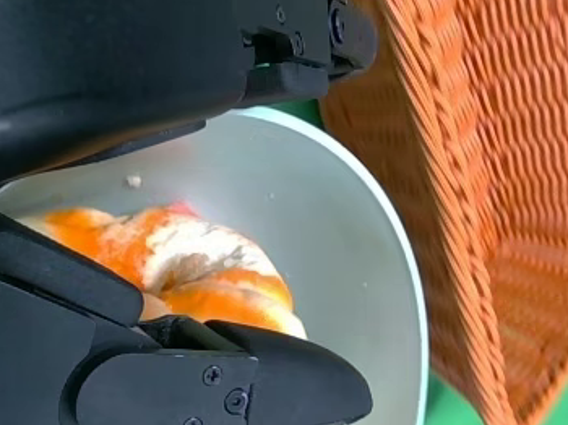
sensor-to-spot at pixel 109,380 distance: 8.8 centimetres
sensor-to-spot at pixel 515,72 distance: 39.7 centimetres
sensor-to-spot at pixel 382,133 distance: 28.9 centimetres
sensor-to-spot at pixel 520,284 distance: 42.1 centimetres
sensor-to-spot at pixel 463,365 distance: 30.4 centimetres
